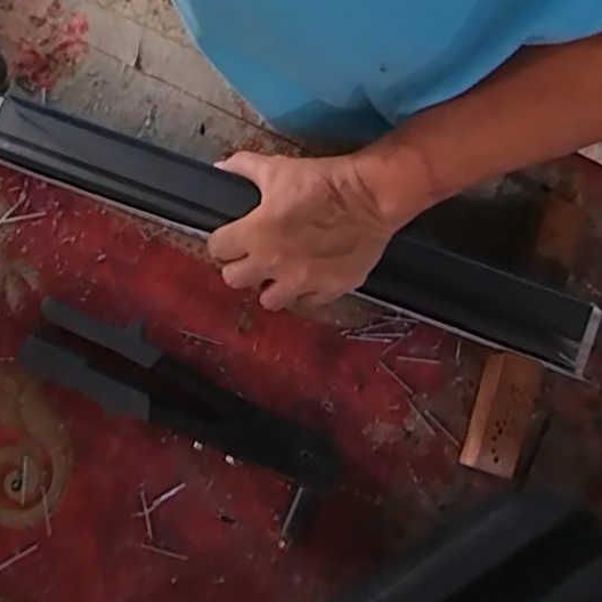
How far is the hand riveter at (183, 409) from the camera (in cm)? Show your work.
Edges: (41, 303), (322, 491)
Actual size ≈ 25.1 cm
Size in pixels = sqrt((322 - 41)^2 + (491 - 303)^2) = 338 px
Focal length ≈ 630 px
Depth = focal length * actual size / size in pixels = 630 * 25.1 / 338 = 46.8 cm
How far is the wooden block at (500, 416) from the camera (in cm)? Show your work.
Edges: (518, 355), (486, 473)
Actual size ≈ 9.0 cm
Size in pixels = sqrt((518 - 486)^2 + (473 - 355)^2) = 122 px
Depth = focal length * actual size / size in pixels = 630 * 9.0 / 122 = 46.5 cm
